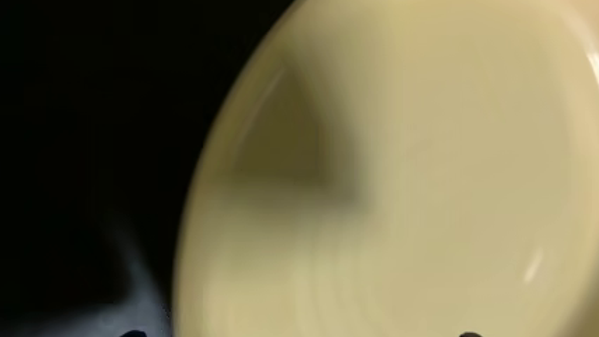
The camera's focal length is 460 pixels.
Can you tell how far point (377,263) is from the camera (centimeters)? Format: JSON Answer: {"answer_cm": 13.5}
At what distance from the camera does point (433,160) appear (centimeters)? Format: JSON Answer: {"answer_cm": 13.8}
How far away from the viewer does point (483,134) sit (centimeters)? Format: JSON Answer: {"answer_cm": 14.5}
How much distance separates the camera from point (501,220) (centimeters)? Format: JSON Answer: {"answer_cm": 15.5}
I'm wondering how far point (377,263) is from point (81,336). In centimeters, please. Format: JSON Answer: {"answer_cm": 8.2}
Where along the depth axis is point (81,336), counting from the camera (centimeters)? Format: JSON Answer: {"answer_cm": 10.3}
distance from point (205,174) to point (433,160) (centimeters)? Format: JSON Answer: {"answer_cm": 6.9}
